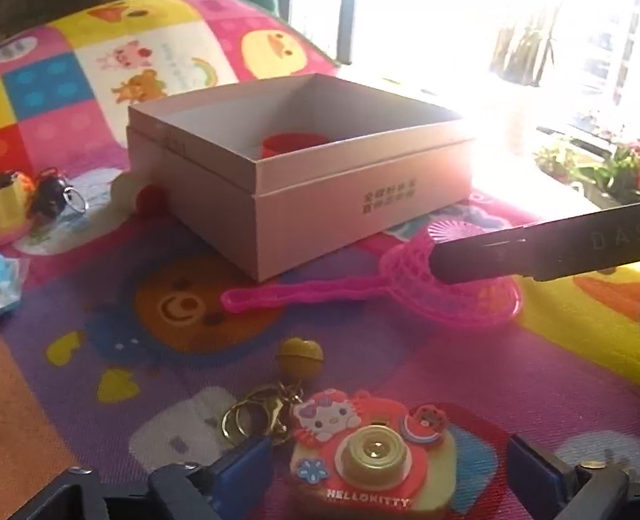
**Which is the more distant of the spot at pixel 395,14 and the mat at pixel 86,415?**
spot at pixel 395,14

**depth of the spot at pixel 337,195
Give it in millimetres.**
268

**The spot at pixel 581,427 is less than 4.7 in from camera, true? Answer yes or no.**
No.

